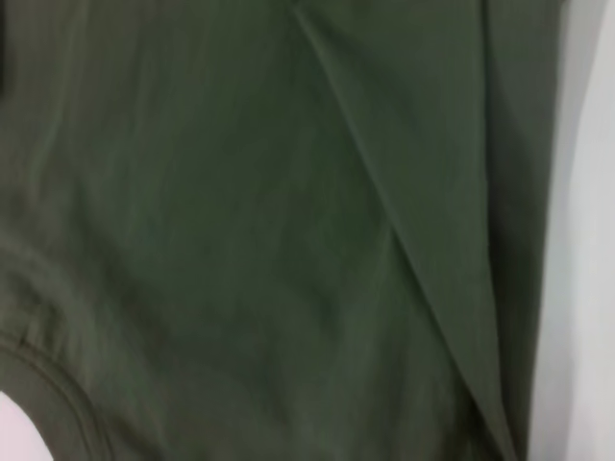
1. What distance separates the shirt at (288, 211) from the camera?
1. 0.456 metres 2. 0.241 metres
2
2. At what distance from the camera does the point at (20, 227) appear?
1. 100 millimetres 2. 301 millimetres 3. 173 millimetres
2
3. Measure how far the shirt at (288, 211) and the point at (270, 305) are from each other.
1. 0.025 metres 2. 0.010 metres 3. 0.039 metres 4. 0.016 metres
3
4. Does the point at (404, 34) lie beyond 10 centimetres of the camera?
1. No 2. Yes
2
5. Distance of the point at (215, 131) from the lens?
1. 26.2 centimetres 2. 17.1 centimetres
1
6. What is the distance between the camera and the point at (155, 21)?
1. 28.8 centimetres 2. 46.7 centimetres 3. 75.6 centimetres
1
